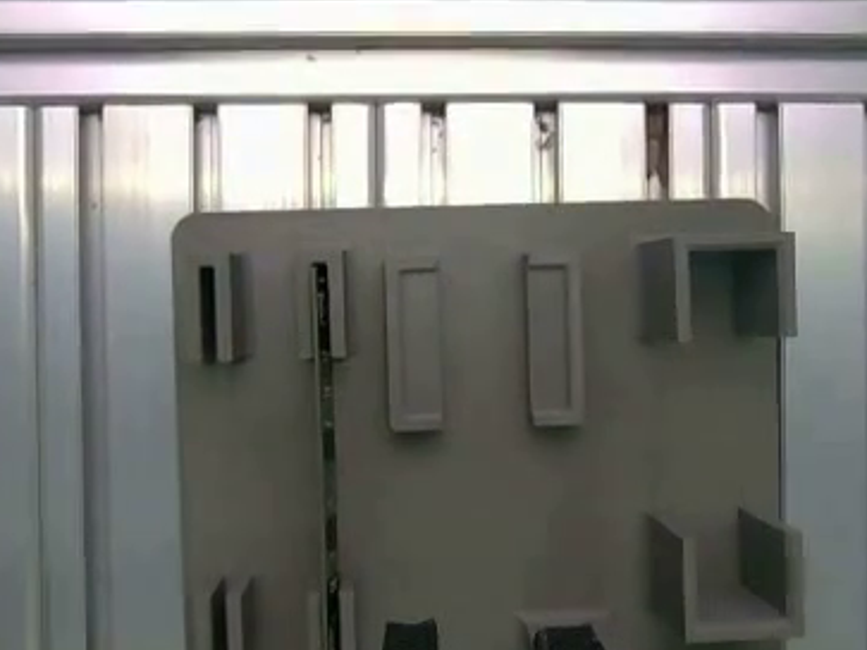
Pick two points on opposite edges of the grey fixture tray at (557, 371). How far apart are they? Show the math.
Real size ≈ 19.8 cm
Opposite edges: (184, 541), (781, 523)
Apparent size = √((781 - 184)² + (541 - 523)²) = 597 px
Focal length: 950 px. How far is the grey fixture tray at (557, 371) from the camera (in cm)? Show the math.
Distance from the camera = focal length · real size / apparent size = 950 · 19.8 / 597 = 31.5 cm
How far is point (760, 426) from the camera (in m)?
0.33
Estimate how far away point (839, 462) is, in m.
0.34
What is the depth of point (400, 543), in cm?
32.3
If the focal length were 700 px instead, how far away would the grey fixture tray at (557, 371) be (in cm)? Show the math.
Distance from the camera = focal length · real size / apparent size = 700 · 19.8 / 597 = 23.2 cm
